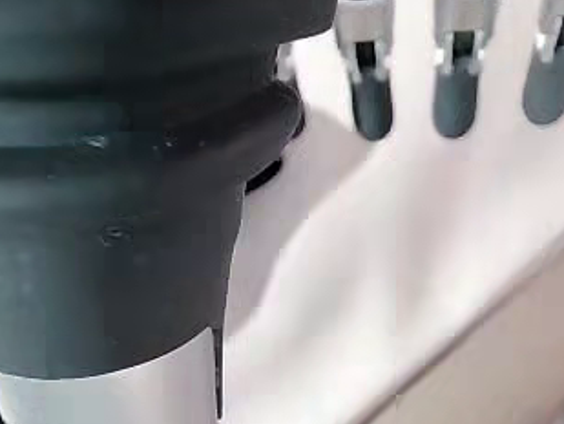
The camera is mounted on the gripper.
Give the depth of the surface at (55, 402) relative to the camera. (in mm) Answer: ~72mm.
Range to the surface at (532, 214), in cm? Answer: ~26.8cm.
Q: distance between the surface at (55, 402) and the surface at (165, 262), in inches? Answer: ~0.9in.
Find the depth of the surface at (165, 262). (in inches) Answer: ~2.6in.
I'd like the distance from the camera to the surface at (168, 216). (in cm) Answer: ~6.3cm.
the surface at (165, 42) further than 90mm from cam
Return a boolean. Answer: False
